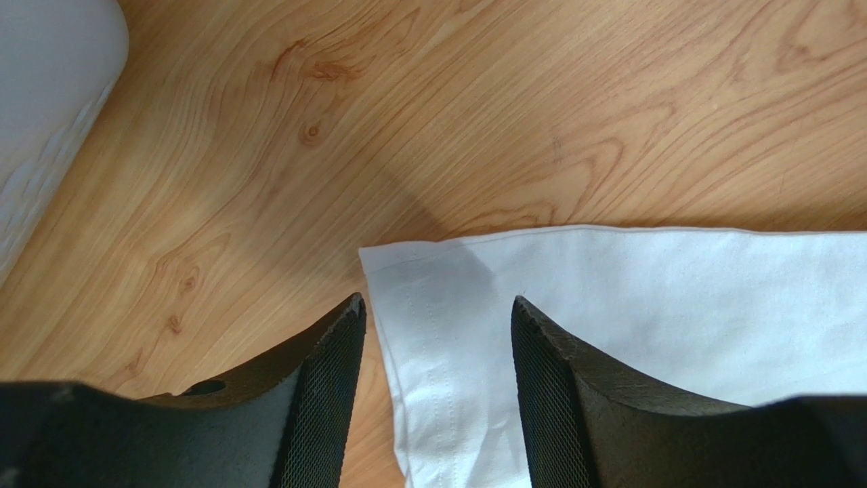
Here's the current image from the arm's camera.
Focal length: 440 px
Tell me the sideways offset of the white cloth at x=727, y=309 relative to the end effector. In inches, please. -> right by 4.6 inches
How far is the white cloth beyond where the jaws currently end, along the gripper axis (inches)? -> 0.5 inches
